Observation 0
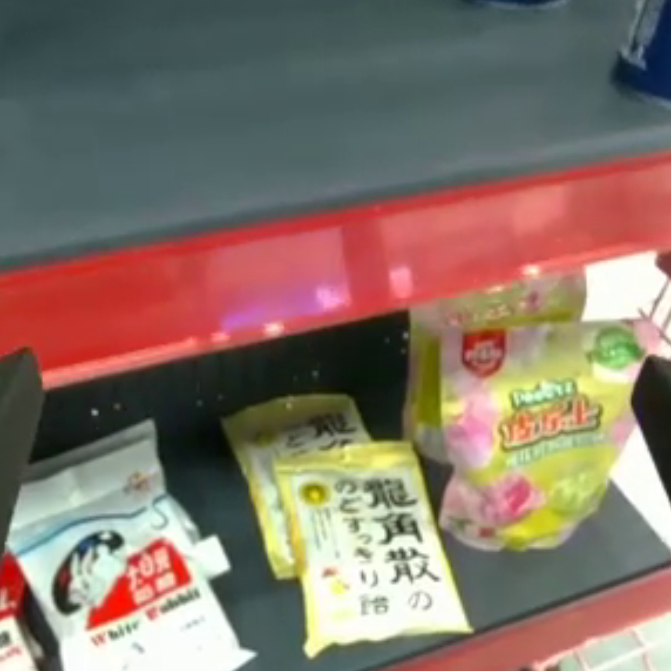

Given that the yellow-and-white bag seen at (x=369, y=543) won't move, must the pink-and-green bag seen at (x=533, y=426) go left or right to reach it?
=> left
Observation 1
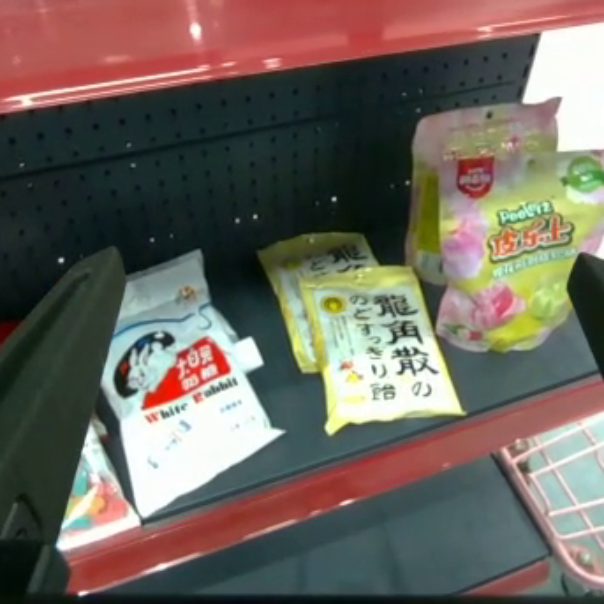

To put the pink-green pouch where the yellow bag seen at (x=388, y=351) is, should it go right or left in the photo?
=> left
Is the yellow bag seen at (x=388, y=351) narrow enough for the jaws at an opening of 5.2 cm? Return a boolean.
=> false
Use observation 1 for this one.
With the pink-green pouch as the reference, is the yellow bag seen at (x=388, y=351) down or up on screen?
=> down
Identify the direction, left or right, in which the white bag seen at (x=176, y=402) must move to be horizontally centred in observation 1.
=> right
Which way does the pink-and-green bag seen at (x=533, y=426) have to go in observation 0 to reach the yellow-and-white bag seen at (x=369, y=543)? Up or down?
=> down
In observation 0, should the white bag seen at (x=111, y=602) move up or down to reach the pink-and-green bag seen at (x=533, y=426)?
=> up
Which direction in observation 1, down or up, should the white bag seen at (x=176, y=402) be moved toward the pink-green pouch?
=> up
